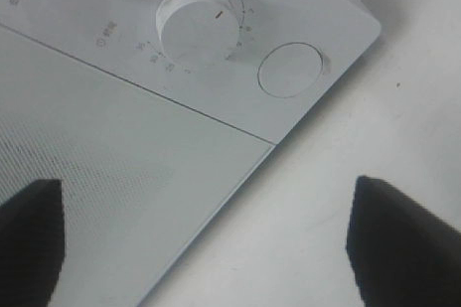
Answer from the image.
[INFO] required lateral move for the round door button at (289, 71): Right
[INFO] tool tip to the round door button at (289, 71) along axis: 0.147 m
